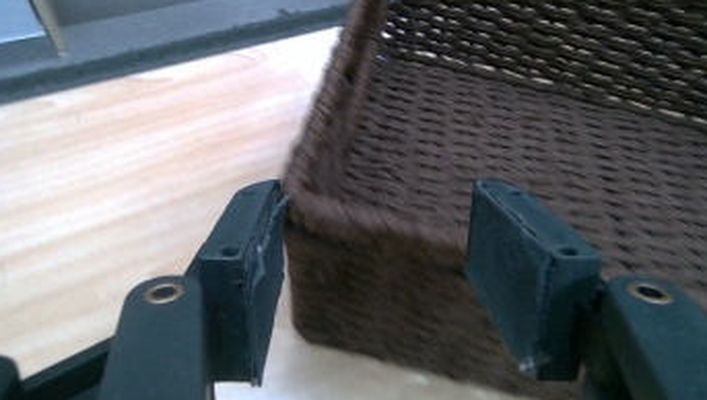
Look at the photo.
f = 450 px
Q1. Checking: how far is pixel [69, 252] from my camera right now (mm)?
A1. ~244mm

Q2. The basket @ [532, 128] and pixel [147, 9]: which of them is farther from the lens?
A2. pixel [147, 9]

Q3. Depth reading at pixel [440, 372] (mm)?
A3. ~226mm

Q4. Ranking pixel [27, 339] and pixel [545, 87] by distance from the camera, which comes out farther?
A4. pixel [545, 87]

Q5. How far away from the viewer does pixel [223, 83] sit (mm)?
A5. ~346mm

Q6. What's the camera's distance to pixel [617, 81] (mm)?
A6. ~357mm

